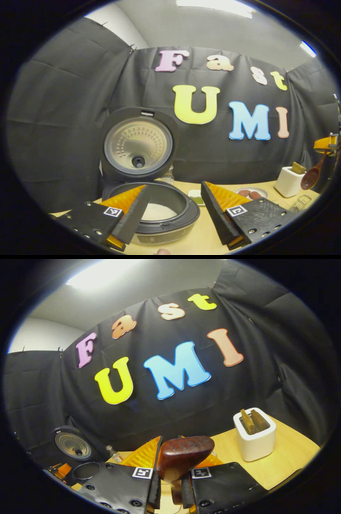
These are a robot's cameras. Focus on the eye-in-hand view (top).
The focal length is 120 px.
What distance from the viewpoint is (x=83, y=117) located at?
61.6cm

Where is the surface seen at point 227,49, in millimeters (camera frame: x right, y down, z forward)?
(869, -1399, 1189)

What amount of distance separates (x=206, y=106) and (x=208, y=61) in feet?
1.822

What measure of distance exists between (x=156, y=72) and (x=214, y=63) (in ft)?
1.820

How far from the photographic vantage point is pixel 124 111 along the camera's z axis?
27.8cm

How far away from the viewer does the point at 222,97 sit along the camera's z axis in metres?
0.785

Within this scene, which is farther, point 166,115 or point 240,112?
point 240,112

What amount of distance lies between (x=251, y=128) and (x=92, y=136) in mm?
1174

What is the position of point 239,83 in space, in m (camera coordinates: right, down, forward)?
(0.585, -0.424, 0.766)

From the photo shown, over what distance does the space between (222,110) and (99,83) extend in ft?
3.293

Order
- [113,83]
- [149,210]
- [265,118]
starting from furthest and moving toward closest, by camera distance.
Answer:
1. [113,83]
2. [265,118]
3. [149,210]

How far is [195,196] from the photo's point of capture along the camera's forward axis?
0.506 metres

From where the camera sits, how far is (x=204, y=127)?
2.578 ft

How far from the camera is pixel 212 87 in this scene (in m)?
0.805

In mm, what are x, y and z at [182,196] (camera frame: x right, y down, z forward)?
(36, 240, 281)

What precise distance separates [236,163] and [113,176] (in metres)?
0.805

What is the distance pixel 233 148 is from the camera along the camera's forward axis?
0.727 metres

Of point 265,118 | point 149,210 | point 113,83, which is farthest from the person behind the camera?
point 113,83

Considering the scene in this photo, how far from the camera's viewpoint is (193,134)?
2.605 feet

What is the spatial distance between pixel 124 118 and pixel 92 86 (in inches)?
27.70

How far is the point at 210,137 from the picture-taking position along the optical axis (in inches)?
30.35

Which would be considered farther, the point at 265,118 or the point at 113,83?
the point at 113,83

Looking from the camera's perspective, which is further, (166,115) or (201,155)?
(201,155)
